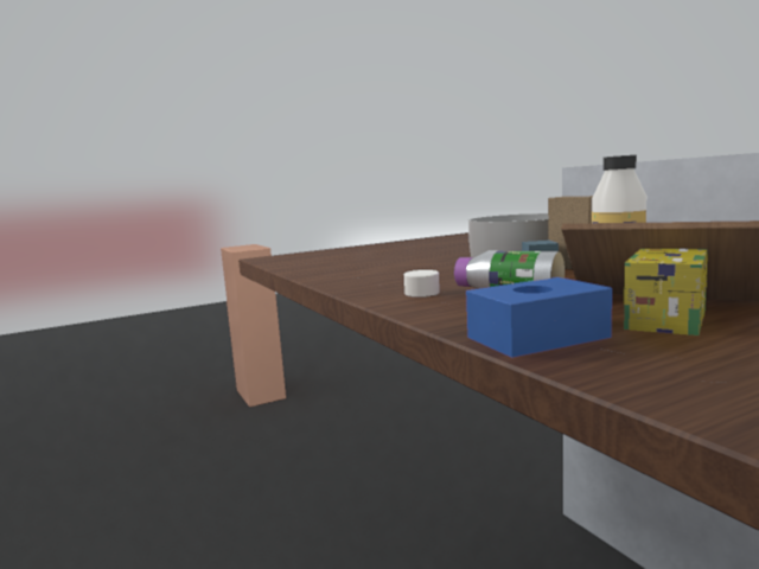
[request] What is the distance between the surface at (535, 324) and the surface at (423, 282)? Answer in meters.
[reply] 0.209
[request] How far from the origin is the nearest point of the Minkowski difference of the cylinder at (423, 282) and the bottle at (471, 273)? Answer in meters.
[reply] 0.021
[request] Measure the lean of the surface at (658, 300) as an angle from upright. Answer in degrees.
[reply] 0
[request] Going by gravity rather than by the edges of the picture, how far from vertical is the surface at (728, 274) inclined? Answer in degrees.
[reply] 43
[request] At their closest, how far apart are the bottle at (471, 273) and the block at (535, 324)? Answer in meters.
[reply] 0.059
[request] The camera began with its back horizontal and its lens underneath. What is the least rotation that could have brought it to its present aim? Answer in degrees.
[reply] 80
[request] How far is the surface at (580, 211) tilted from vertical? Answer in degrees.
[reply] 0
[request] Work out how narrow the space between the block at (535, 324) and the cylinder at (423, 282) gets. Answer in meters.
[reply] 0.150
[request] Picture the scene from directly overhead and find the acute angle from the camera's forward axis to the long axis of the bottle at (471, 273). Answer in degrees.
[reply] 55
